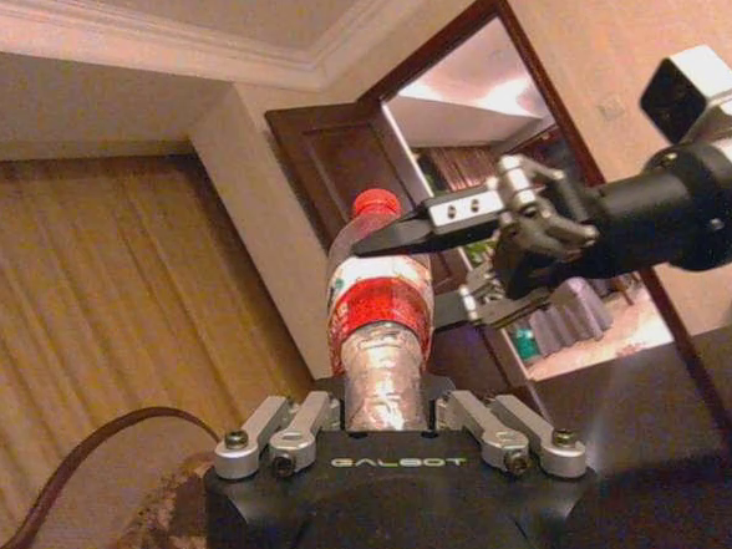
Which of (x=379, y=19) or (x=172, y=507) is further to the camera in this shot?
(x=379, y=19)

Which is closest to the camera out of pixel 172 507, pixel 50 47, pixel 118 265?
pixel 172 507

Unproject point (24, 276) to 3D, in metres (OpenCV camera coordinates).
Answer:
(-1.427, 0.010, 2.004)

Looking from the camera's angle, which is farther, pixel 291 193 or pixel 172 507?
pixel 291 193

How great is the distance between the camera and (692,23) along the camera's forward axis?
1.854 meters

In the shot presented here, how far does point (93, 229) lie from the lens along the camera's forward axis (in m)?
2.331

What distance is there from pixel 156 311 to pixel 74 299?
1.226ft

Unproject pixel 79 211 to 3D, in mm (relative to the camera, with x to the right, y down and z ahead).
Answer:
(-1379, -305, 2315)

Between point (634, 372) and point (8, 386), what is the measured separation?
2.063 metres

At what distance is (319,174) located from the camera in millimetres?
2240

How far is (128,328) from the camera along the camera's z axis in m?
2.243

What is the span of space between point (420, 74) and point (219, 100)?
102.2 cm

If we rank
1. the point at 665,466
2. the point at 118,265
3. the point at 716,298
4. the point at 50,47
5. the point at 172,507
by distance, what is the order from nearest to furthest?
the point at 665,466, the point at 172,507, the point at 50,47, the point at 716,298, the point at 118,265

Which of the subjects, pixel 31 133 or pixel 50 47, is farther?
pixel 31 133

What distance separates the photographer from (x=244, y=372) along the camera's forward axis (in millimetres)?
2604

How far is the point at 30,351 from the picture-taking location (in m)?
1.907

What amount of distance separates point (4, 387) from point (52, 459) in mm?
324

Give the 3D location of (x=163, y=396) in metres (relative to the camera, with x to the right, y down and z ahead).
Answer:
(-0.932, 0.562, 2.231)

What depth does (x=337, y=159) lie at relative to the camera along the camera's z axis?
2353mm

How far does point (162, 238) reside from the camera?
102.15 inches

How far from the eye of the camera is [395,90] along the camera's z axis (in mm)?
2623

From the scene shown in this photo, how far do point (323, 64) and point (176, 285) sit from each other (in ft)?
4.913

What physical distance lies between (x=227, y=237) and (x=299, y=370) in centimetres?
89.9
